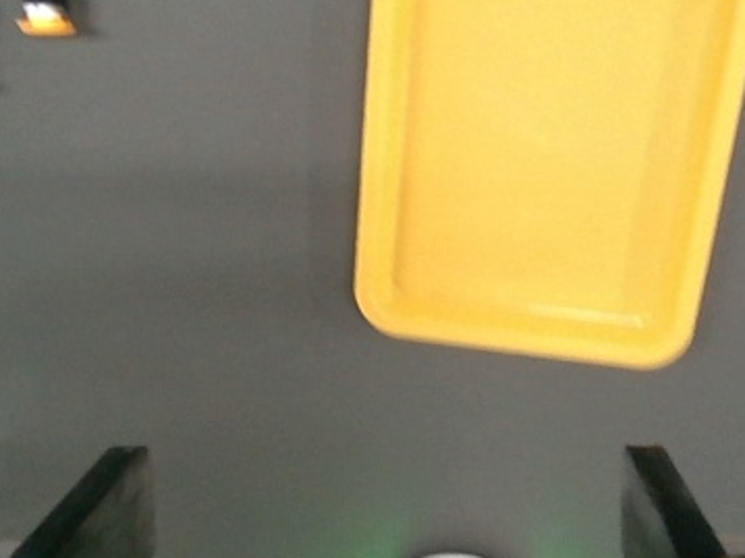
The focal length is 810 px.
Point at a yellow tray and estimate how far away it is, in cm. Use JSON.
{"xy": [559, 52], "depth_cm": 59.5}
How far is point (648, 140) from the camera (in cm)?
60.9
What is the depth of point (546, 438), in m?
0.701
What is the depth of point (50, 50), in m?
0.642
